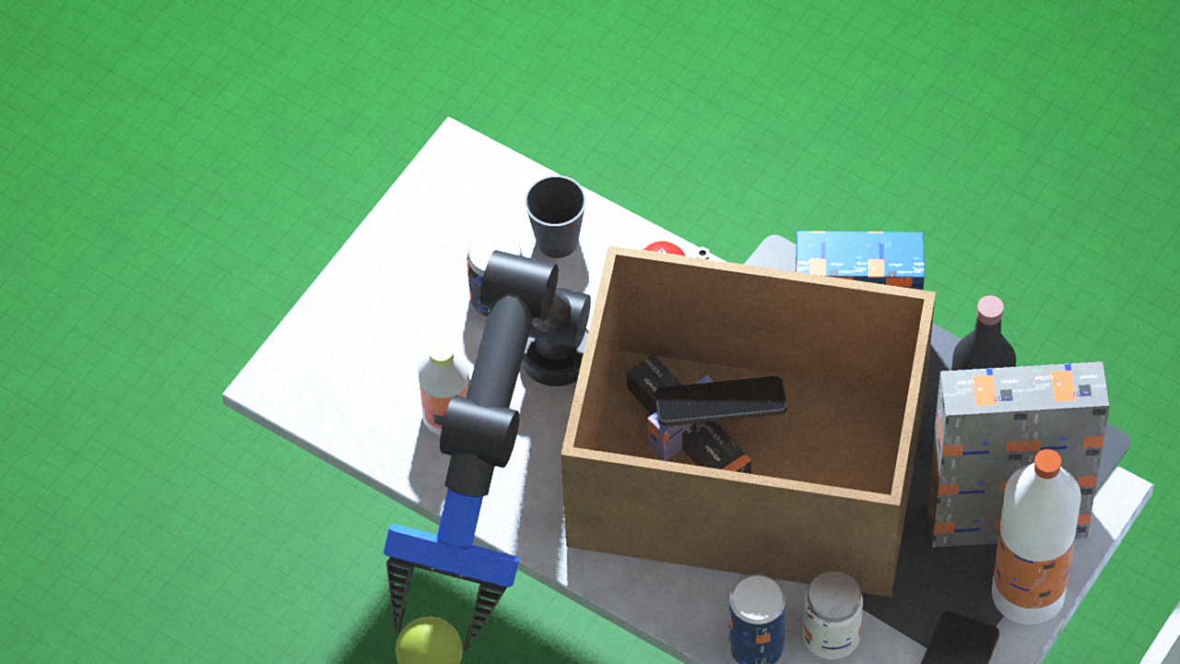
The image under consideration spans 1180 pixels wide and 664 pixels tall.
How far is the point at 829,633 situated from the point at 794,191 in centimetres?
139.6

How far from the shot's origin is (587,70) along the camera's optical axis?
599.3cm

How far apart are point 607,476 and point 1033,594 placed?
525 millimetres

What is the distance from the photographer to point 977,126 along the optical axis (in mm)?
5919

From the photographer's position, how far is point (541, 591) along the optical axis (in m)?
5.501

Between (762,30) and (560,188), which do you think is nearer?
(560,188)

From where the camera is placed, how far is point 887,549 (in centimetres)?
459.4

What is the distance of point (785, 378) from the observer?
485.6 centimetres

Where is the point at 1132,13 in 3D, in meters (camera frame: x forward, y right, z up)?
(6.028, 0.842, 0.494)

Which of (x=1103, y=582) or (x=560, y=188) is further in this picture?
(x=1103, y=582)

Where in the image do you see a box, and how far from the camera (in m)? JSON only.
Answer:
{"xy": [1009, 438], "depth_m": 4.517}

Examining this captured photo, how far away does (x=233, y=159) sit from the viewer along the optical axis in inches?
233.01

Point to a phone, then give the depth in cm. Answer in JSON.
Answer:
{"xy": [720, 400], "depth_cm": 473.2}

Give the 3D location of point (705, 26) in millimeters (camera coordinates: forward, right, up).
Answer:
(6034, 180, 475)

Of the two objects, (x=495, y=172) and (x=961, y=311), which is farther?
(x=961, y=311)

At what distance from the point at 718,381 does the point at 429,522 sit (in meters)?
0.837

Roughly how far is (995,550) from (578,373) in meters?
0.565

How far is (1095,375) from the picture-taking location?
14.733 ft

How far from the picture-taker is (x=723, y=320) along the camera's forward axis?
4.781m
